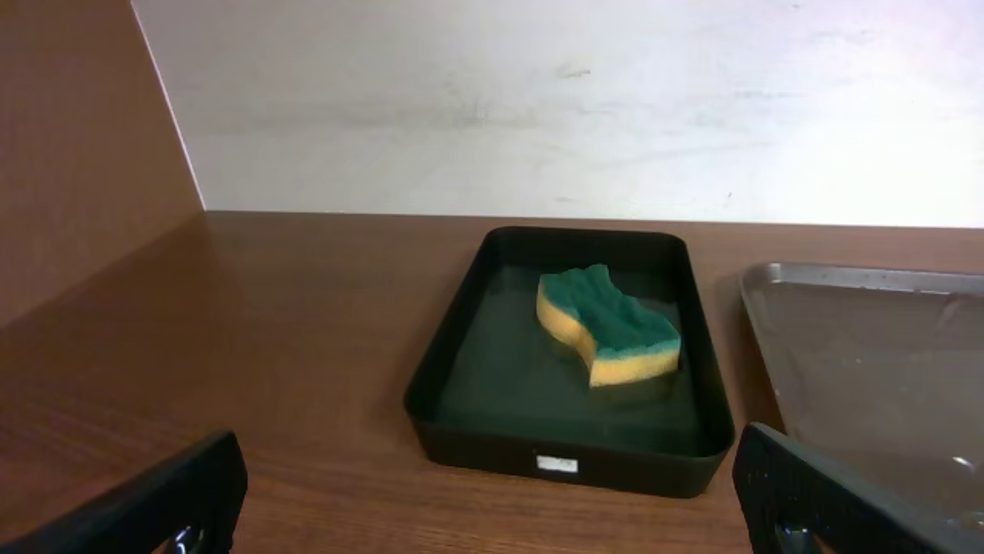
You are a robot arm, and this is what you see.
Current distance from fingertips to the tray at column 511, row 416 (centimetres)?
approx. 24.7 centimetres
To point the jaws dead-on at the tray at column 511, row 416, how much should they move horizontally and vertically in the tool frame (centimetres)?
right: 1.2 centimetres, down: 15.8 centimetres
